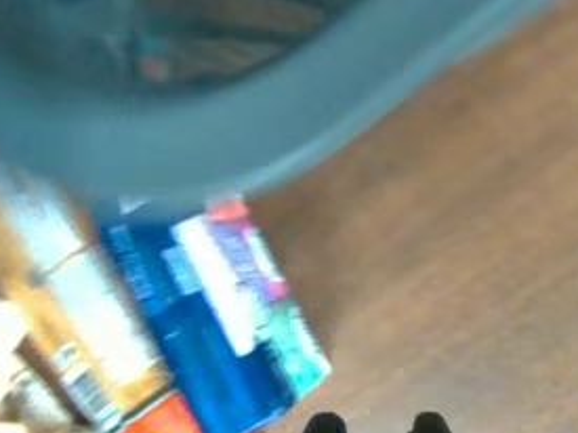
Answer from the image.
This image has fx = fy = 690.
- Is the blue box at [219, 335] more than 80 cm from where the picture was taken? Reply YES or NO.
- NO.
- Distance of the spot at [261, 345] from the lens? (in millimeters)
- The camera is 357 mm from the spot at [261, 345].
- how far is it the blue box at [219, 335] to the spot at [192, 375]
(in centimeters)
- Just about 2.7 cm.
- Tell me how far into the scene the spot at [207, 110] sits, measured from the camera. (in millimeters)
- It's 117 mm away.
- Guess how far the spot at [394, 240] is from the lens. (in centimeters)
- 38.9 cm.
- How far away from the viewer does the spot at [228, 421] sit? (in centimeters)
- Around 35.6 cm.
